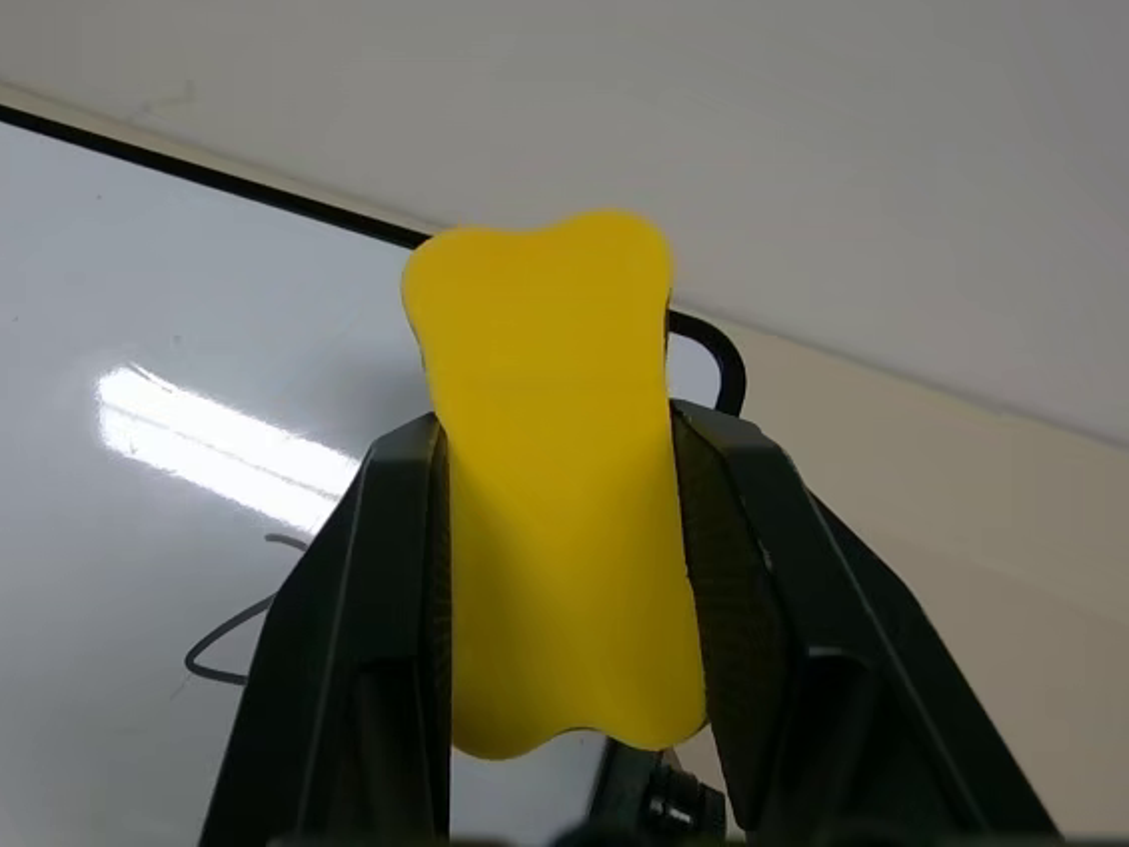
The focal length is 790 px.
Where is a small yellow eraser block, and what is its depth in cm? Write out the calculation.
Pixel: (552, 488)
Endpoints: (532, 230), (582, 729)
Apparent span = √((582 - 532)² + (729 - 230)²) = 501 px
Real span ≈ 6.3 cm
Depth = focal length · real span / apparent span = 790 · 6.3 / 501 = 9.9 cm
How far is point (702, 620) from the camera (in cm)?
8.7
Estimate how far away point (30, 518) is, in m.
0.160
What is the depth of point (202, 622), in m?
0.151
